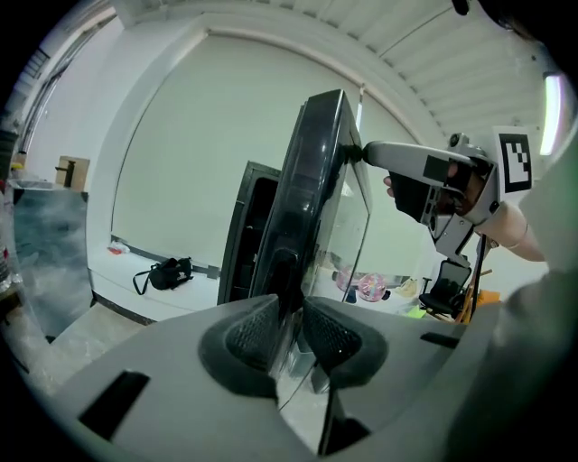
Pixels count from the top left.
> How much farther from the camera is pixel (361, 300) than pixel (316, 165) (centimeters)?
99.5
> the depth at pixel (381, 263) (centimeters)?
131.4
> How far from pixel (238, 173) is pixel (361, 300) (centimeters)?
145.6
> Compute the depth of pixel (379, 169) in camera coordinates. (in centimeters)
114.9
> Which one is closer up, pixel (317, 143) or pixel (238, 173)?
pixel (317, 143)
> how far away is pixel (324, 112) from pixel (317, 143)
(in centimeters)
3.7
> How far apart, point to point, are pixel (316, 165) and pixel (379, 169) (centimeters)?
145.6
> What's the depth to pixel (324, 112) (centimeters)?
10.1
